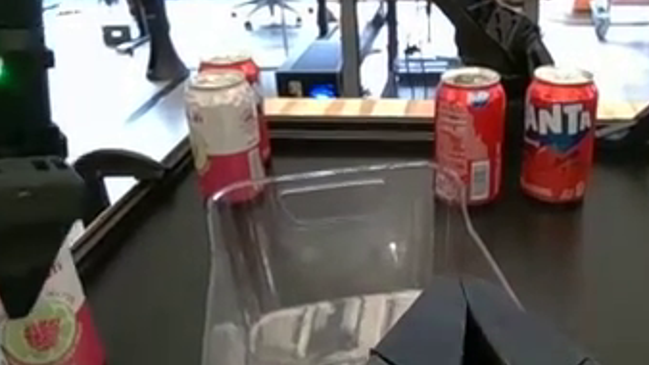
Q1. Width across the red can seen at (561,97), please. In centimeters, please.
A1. 6.4 cm

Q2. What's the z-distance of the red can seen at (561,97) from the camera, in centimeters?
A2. 56.0 cm

